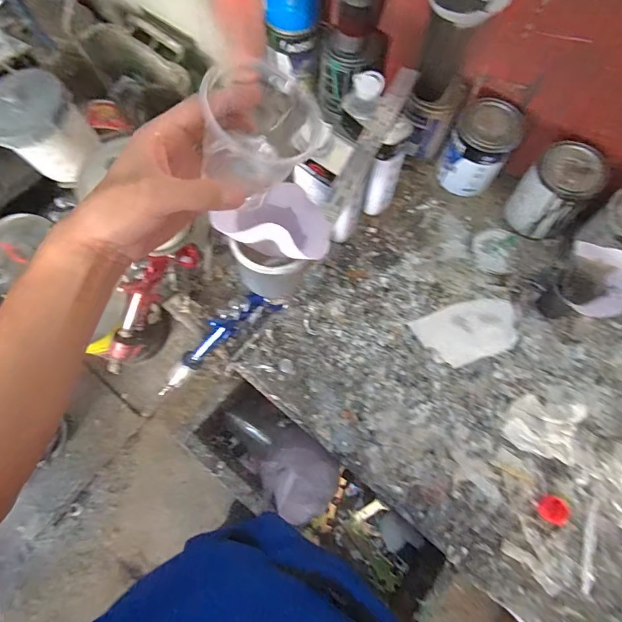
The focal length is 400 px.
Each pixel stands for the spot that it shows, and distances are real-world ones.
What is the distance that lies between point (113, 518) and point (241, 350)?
1.101m

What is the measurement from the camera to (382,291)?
69.3 centimetres

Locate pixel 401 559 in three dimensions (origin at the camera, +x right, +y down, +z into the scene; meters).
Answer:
(0.167, 0.462, 0.734)

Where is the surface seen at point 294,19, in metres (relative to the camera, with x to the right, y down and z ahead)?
(-0.028, -0.513, 0.695)

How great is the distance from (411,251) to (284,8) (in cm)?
47.7

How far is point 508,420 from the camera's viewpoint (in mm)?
600

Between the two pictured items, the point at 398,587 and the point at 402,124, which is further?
the point at 398,587

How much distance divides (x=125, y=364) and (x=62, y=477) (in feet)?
1.409

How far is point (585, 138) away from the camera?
629mm

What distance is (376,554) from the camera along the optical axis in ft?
2.446

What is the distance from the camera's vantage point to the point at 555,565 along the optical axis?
1.833 feet

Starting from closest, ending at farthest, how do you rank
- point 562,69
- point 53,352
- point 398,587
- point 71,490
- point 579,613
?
1. point 53,352
2. point 579,613
3. point 562,69
4. point 398,587
5. point 71,490

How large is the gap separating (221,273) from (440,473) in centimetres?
48.3

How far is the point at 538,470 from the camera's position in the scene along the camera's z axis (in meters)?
0.593

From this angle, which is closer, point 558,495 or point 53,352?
point 53,352

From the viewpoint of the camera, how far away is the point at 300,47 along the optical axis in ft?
2.489

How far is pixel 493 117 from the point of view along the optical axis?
26.01 inches

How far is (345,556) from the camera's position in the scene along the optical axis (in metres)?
0.741

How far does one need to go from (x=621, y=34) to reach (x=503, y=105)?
169mm

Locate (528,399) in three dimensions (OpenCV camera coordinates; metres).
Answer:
(0.340, 0.139, 0.617)

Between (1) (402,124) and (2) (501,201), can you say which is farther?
(2) (501,201)

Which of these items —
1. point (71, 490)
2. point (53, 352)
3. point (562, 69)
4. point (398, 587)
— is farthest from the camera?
point (71, 490)

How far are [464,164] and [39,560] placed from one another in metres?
1.702
